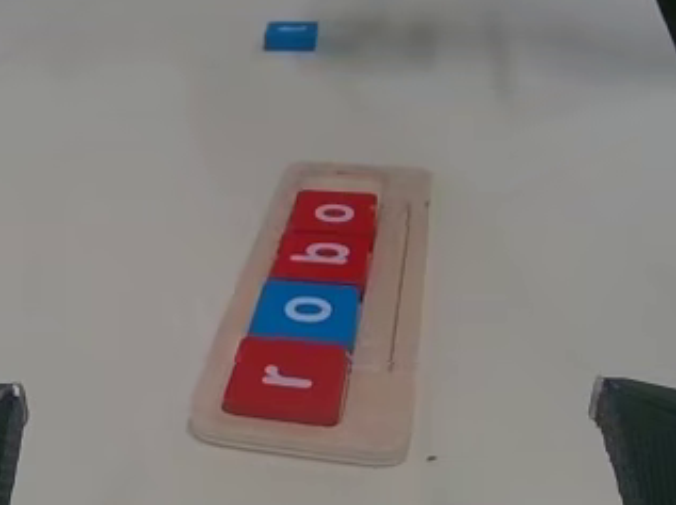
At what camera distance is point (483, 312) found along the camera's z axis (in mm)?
290

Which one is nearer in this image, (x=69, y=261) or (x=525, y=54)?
(x=69, y=261)

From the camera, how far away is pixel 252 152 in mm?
397

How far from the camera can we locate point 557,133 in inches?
16.61

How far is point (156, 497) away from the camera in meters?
0.208

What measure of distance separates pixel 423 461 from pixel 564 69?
1.085 feet

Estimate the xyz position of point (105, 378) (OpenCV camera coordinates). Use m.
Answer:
(-0.071, 0.039, 0.250)

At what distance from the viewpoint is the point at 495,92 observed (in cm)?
46.5

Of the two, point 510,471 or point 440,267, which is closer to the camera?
point 510,471

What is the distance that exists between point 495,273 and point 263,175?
0.118 metres

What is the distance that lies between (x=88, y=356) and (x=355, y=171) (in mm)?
164

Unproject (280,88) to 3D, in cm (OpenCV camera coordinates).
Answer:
(-3.2, -8.9, 46.8)

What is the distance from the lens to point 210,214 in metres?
0.344

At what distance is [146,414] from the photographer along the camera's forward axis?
236 mm

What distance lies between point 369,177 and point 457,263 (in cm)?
7.4

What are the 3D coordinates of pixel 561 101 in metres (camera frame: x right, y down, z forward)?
(0.114, -0.077, 0.455)

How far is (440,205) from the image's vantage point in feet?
1.166

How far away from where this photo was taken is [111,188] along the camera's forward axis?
362 millimetres

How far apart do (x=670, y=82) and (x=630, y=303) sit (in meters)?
0.232

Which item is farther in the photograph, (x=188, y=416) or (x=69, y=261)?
(x=69, y=261)

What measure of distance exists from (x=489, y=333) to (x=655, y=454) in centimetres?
18.8

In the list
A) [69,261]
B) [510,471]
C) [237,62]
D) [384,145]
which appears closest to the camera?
[510,471]

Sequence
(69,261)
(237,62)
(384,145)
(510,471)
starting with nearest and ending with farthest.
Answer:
1. (510,471)
2. (69,261)
3. (384,145)
4. (237,62)
